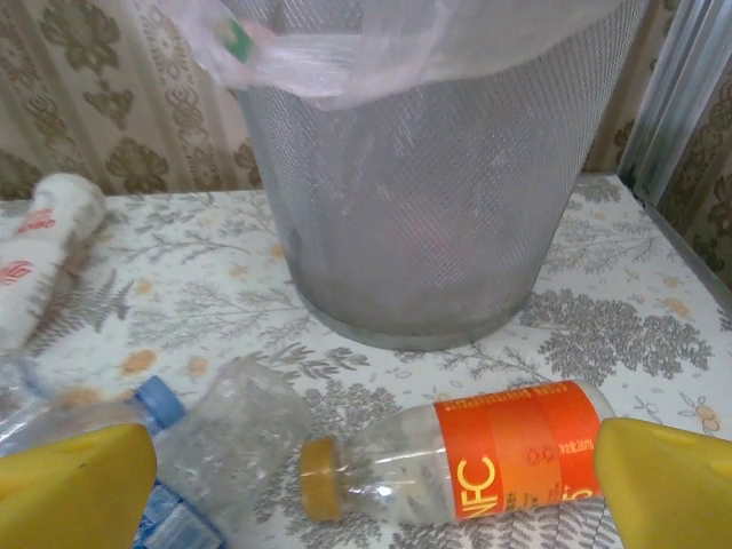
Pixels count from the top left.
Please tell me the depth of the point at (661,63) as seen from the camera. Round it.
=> 17 in
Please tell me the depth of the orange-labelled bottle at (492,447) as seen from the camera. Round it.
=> 8 in
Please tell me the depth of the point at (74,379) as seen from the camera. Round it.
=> 12 in
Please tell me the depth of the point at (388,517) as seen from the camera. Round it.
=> 9 in
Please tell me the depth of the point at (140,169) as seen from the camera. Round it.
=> 19 in
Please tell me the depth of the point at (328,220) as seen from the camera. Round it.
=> 10 in
